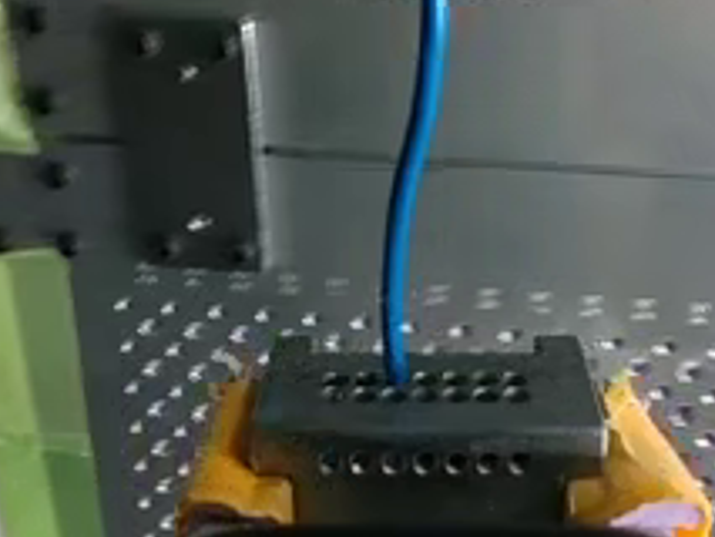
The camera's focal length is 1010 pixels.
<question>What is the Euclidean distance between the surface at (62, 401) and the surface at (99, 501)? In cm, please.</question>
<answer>5.4cm</answer>
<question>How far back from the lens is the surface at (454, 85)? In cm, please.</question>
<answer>36.2cm</answer>
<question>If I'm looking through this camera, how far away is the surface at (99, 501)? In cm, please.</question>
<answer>47.0cm</answer>
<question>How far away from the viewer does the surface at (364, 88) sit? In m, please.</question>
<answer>0.370m</answer>
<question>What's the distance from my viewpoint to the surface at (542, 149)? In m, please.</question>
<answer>0.365m</answer>
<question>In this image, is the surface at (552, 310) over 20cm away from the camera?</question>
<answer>Yep</answer>
